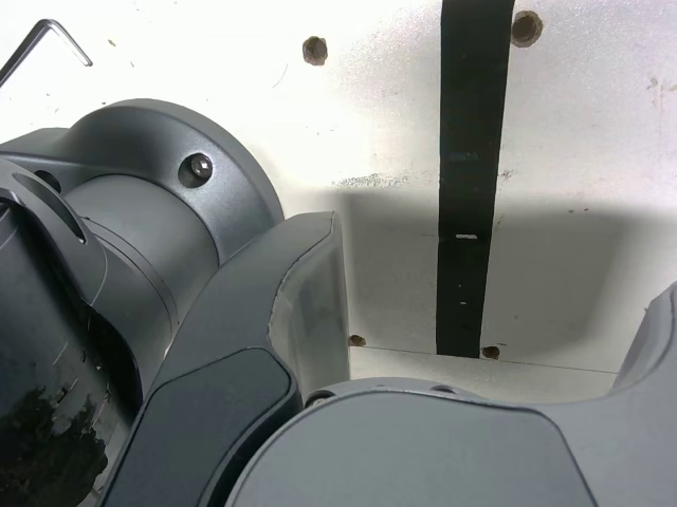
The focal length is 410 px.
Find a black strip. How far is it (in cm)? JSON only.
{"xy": [468, 180], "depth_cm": 14.8}
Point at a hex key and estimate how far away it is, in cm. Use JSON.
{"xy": [38, 31], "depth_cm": 15.4}
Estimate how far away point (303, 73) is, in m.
0.14
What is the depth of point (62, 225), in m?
0.10
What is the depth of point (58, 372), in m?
0.10
